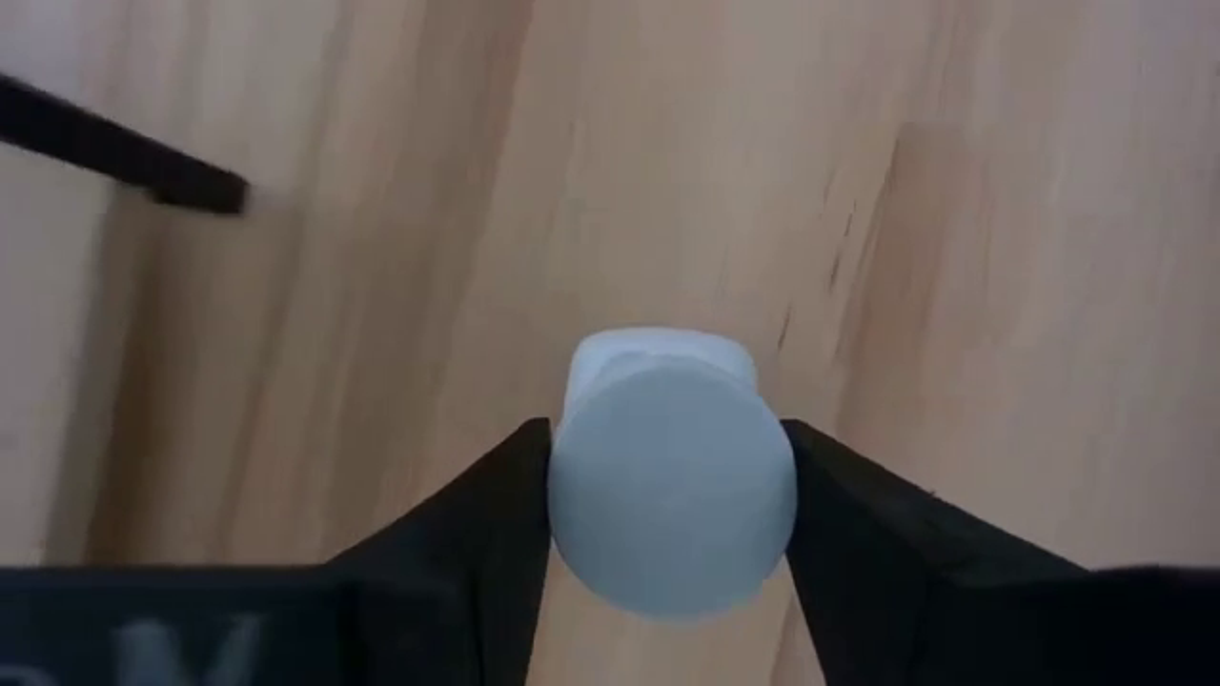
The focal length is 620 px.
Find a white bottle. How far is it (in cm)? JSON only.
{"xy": [671, 473], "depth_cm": 9.3}
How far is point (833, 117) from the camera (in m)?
0.178
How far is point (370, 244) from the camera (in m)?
0.175
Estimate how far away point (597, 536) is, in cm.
9.3
